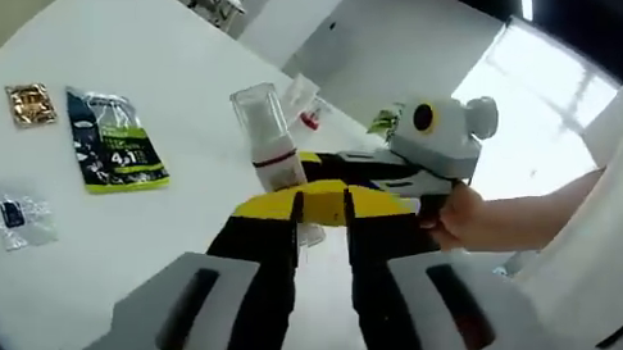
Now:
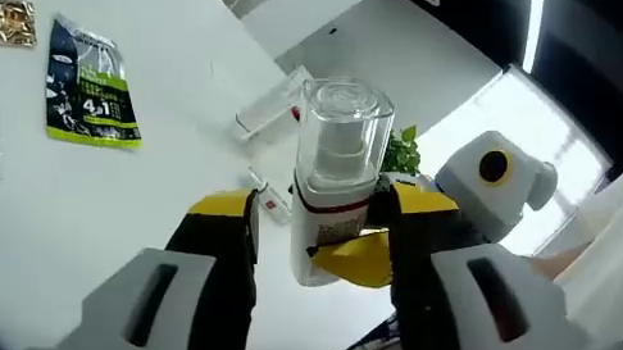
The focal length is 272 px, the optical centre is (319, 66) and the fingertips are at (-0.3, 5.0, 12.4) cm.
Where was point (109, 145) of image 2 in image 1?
[143, 188]
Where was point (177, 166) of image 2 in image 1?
[207, 191]
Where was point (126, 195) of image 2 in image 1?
[167, 226]
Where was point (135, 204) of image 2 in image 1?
[176, 232]
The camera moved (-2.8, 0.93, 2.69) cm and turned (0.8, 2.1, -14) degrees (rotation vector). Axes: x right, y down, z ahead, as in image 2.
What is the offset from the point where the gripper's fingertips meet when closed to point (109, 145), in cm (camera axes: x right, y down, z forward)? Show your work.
Same point in image 1: (143, 188)
Lens distortion: too large to triangulate
Depth by eye ≈ 20.3 cm
Right of the camera ≈ -21.1 cm
Down from the camera ≈ 7.9 cm
From the fingertips = (right, down, depth) − fingertips = (-21.1, 7.9, 20.3) − (-0.3, 5.0, 12.4) = (-20.8, 2.9, 7.9) cm
Between the fingers? no
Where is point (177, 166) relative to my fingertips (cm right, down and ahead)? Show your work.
Same point in image 1: (207, 191)
Lens distortion: too large to triangulate
Depth by eye ≈ 28.7 cm
Right of the camera ≈ -17.7 cm
Down from the camera ≈ 12.3 cm
From the fingertips = (right, down, depth) − fingertips = (-17.7, 12.3, 28.7) − (-0.3, 5.0, 12.4) = (-17.4, 7.3, 16.3) cm
Between the fingers? no
